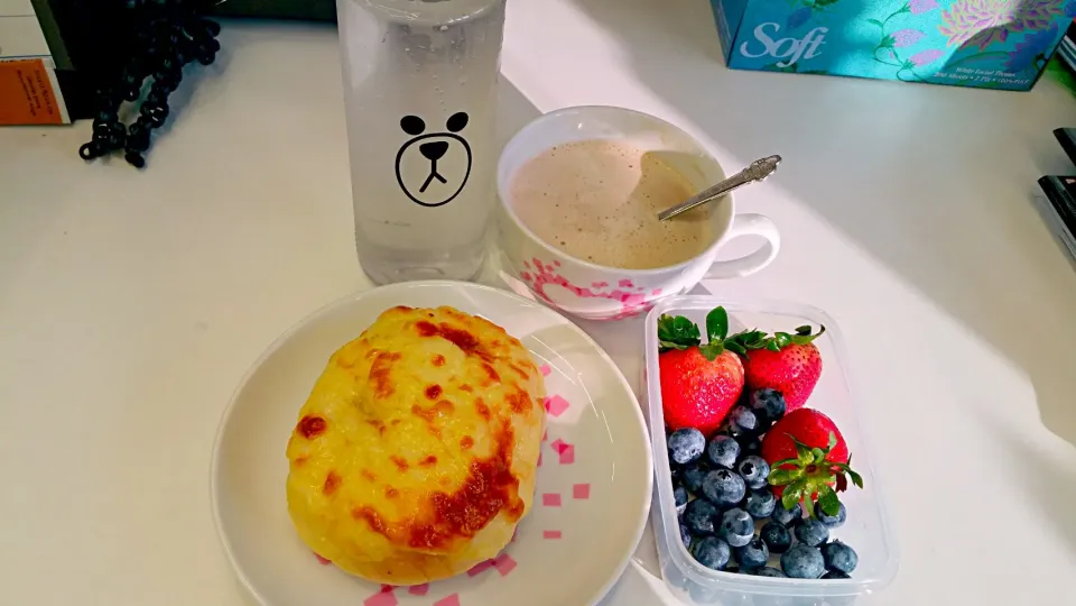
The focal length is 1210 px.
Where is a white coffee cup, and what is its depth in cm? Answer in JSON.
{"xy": [615, 281], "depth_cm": 53.7}
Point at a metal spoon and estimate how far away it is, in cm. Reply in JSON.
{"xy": [726, 186], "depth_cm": 56.0}
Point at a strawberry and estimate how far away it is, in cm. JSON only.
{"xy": [697, 373], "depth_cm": 53.5}
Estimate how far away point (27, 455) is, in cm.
51.6
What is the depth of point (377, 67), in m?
0.504
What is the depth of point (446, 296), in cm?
55.7
